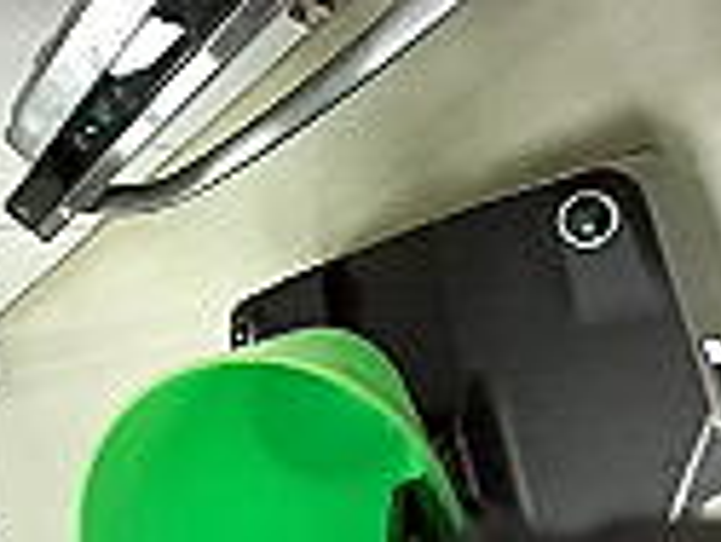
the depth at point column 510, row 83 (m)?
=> ~0.830 m.
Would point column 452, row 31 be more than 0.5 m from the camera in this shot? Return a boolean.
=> True
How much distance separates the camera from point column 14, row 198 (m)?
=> ~0.465 m.
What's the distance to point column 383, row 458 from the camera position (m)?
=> ~0.177 m.
